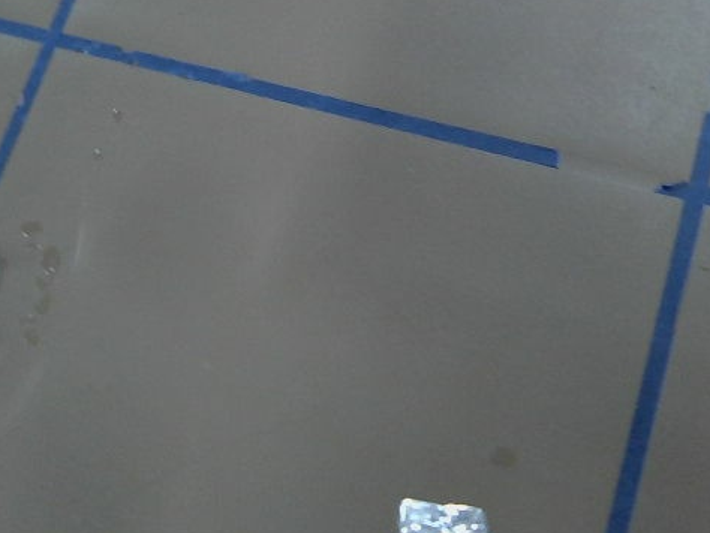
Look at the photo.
In this image, which is closer: the surface at <462, 354> or the surface at <51, 53>?
the surface at <462, 354>
Camera-to-surface at <556, 509> range?
approx. 33.3 cm
Determine the distance from the surface at <556, 509> to the surface at <400, 446>.
approx. 8.0 cm
I'd like the distance from the camera to the surface at <360, 96>.
approx. 39.5 cm
Range to the surface at <261, 295>?
approx. 38.2 cm
Using depth, how far is the surface at <51, 53> from the surface at <360, 96>?
approx. 20.3 cm
The surface at <400, 446> closer than 14 cm to the lens? Reply YES or NO.
NO
